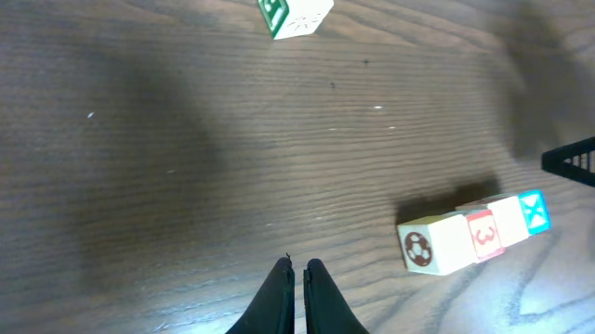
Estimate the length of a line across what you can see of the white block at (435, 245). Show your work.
Real size ~ 4.2 cm
Edge pixels: (403, 254), (470, 236)
Size in pixels = sqrt((470 - 403)**2 + (254 - 236)**2) = 69 px
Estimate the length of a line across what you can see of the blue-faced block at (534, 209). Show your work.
Real size ~ 3.0 cm
Edge pixels: (529, 191), (541, 231)
Size in pixels = sqrt((541 - 529)**2 + (231 - 191)**2) = 42 px
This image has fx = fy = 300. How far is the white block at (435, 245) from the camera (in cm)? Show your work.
Distance = focal length * real size / size in pixels = 300 * 4.2 / 69 = 18.3 cm
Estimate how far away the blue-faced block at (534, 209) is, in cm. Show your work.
Distance = focal length * real size / size in pixels = 300 * 3.0 / 42 = 21.4 cm
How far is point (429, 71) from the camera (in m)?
0.248
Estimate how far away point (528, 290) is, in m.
0.247
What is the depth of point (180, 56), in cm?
16.5
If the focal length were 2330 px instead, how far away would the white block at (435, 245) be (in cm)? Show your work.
Distance = focal length * real size / size in pixels = 2330 * 4.2 / 69 = 141.8 cm
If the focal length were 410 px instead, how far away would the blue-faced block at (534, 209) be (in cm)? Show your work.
Distance = focal length * real size / size in pixels = 410 * 3.0 / 42 = 29.3 cm
